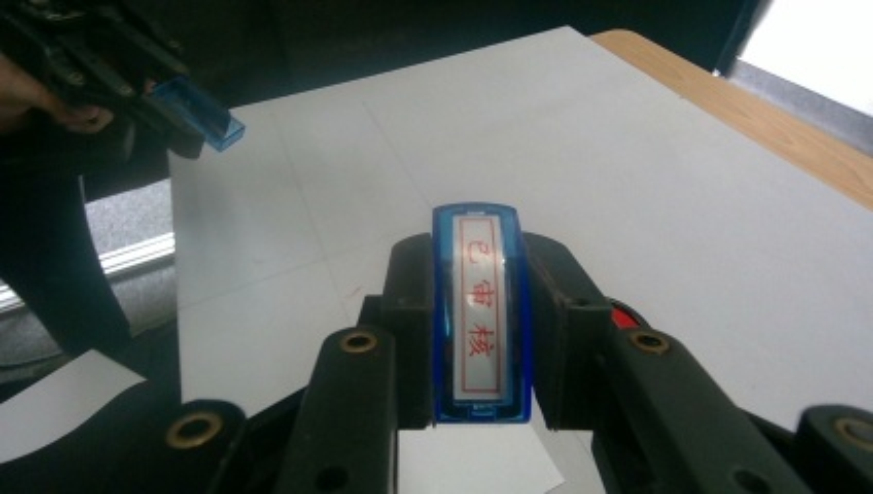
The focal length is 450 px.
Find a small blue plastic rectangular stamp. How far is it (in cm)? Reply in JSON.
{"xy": [480, 270], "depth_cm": 9.2}
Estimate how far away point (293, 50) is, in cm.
109.8
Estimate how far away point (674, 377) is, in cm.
6.2
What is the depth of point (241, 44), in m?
1.039
